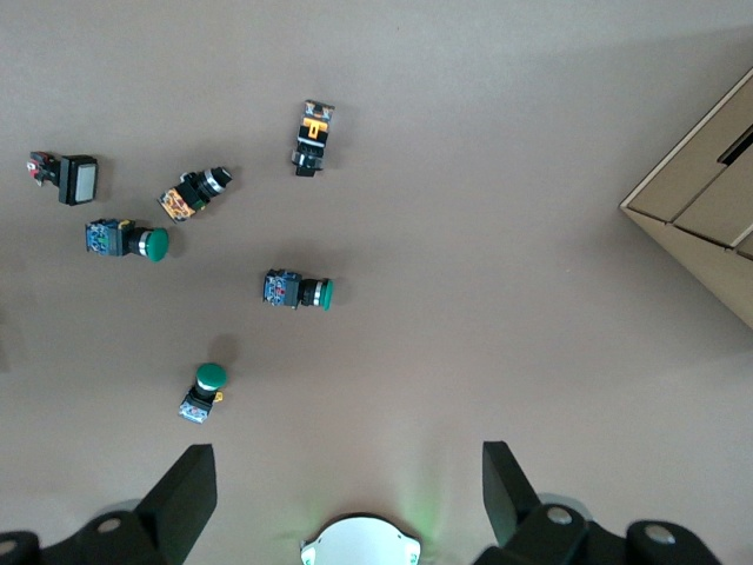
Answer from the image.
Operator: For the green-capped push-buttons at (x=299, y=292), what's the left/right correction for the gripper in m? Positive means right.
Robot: -0.079
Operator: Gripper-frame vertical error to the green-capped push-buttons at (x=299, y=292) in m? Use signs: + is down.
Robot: -0.007
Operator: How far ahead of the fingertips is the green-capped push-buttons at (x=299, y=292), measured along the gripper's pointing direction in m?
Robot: 0.374
